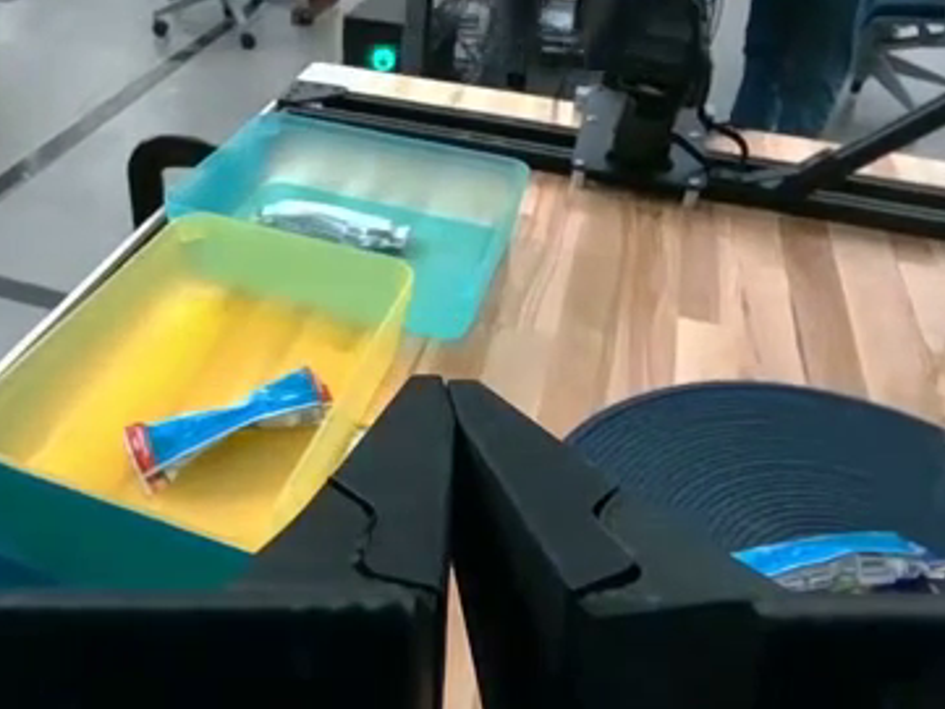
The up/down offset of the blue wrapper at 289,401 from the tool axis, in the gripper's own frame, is 8.0 in down.
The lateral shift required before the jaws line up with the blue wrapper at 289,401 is 2.7 in left.
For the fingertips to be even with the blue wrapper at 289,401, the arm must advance 15.1 in.
